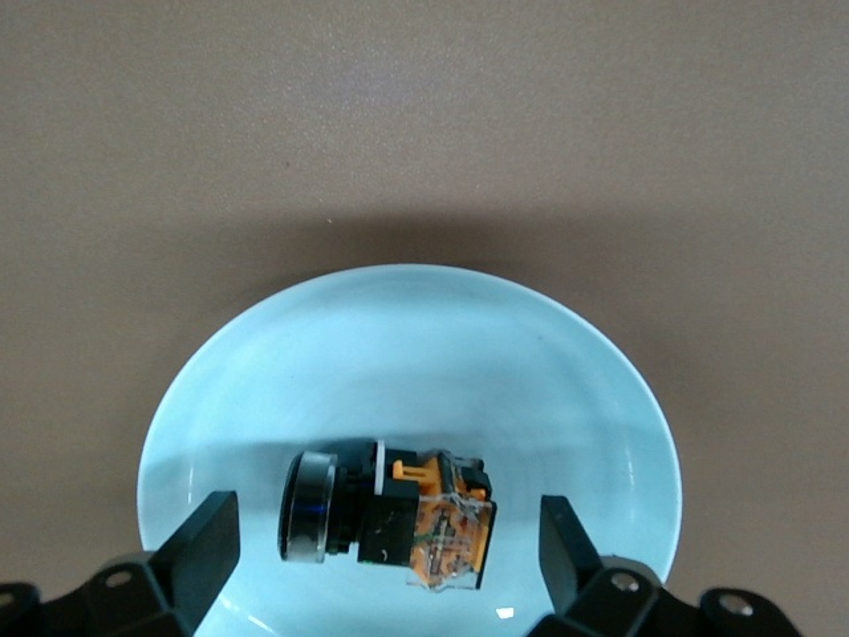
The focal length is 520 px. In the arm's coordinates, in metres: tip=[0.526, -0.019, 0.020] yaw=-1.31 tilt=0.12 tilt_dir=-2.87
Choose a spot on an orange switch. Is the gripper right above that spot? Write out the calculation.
Orange switch: at (391, 520)
Going straight down, the gripper lands at: (393, 507)
Gap right in the image: about 0.000 m
Gap up in the image: about 0.000 m
Image right, in the arm's axes = (cos(yaw), sin(yaw)) = (cos(-1.31), sin(-1.31)) = (0.258, -0.966)
Image up, in the arm's axes = (-sin(yaw), cos(yaw)) = (0.966, 0.258)
Move = gap right * image right + gap up * image up = 0.000 * (0.258, -0.966) + 0.000 * (0.966, 0.258) = (0.000, 0.000) m
Target = tip + move = (0.526, -0.019) + (0.000, 0.000) = (0.526, -0.019) m
Length of the move = sqrt(0.000^2 + 0.000^2) = 0.000 m
Lined up (within 0.02 m)? 0.000 < 0.02, so yes
